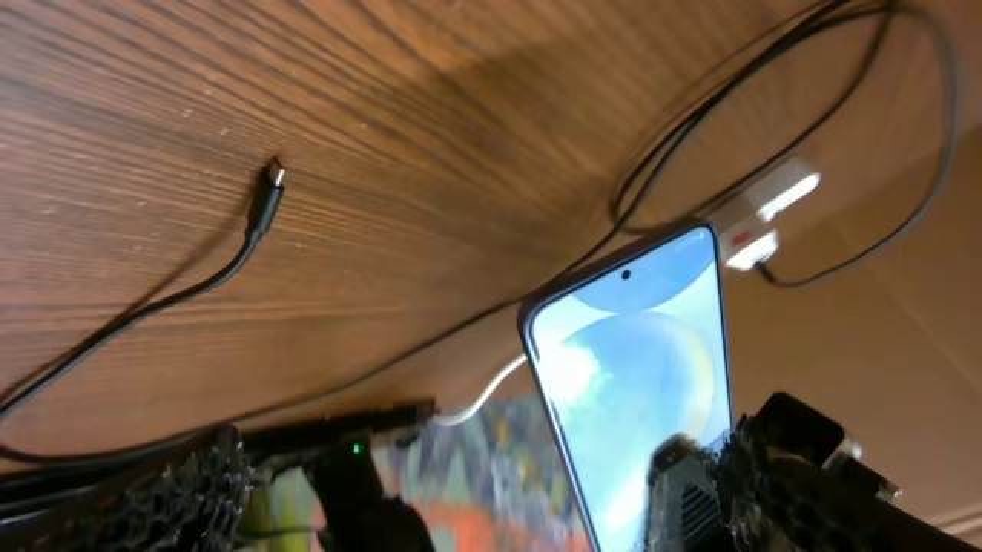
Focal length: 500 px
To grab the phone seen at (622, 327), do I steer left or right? right
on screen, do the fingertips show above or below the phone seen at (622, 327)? below
